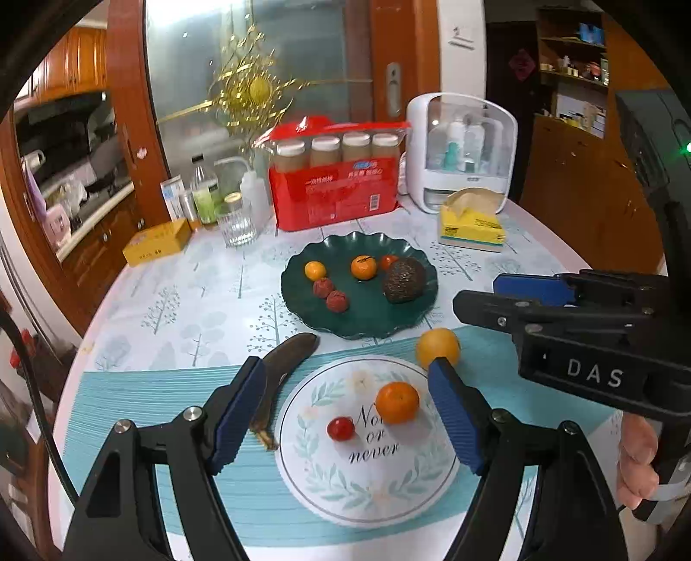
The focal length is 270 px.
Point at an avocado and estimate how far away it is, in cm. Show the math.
Pixel: (405, 281)
Opposite edges: (404, 257), (404, 302)
Size in the image = 302 - 257 = 45 px
True size ~ 6.3 cm
Depth = focal length * true size / size in the image = 270 * 6.3 / 45 = 37.8 cm
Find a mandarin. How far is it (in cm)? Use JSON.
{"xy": [397, 402], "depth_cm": 24.3}
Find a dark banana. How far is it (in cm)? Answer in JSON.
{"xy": [281, 367], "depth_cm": 28.9}
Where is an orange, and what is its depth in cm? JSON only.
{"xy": [437, 346], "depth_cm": 27.7}
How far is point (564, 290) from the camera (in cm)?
11.6
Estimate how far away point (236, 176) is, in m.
0.561
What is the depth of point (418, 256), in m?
0.436
